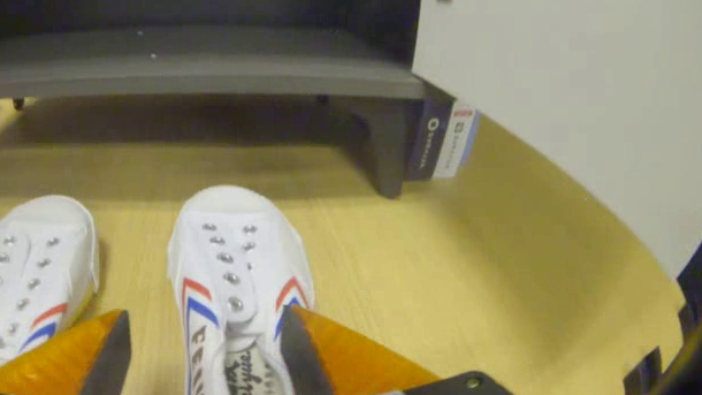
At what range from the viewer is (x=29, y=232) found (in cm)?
15.8

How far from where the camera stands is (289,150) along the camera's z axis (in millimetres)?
391

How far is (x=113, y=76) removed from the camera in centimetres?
18.4

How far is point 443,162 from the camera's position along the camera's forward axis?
404 millimetres

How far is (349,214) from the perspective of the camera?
1.060 feet

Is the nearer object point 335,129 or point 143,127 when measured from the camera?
point 143,127

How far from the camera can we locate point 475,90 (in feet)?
0.733

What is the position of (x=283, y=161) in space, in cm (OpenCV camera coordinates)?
(-6.9, -4.1, 37.1)

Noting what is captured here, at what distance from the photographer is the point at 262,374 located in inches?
5.87

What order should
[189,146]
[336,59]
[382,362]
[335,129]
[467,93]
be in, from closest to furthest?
[382,362] < [467,93] < [336,59] < [189,146] < [335,129]

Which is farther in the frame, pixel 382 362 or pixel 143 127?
pixel 143 127

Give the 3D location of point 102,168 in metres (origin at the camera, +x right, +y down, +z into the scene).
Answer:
(-0.232, -0.028, 0.289)

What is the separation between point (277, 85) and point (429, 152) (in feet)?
0.677

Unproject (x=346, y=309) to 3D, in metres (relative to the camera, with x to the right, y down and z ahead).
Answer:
(0.002, 0.084, 0.240)

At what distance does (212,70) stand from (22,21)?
0.391 meters

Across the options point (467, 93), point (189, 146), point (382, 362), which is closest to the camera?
point (382, 362)

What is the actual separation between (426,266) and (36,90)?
32.5cm

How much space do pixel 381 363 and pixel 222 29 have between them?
0.404 metres

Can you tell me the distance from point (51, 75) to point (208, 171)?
0.180 metres

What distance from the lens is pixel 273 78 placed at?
8.83 inches

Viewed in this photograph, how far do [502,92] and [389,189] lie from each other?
170 mm

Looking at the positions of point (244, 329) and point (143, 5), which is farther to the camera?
point (143, 5)

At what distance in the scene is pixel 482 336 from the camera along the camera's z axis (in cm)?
24.3
